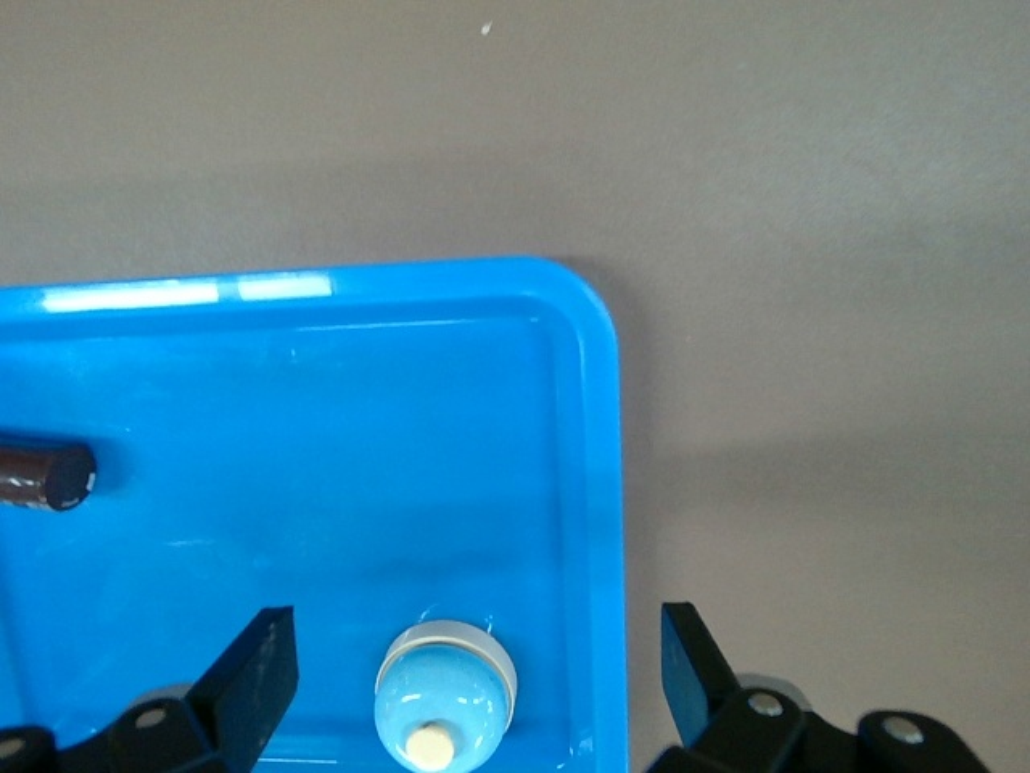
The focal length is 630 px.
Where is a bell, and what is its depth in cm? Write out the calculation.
Position in the image: (446, 688)
Opposite edges: (375, 695), (515, 695)
Size in the image = 515 − 375 = 140 px
Real size ≈ 6.0 cm
Distance from the camera = focal length × real size ÷ size in the image = 630 × 6.0 ÷ 140 = 27.0 cm
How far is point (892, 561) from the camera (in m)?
0.264
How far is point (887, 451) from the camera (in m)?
0.255
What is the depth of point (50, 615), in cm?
30.4
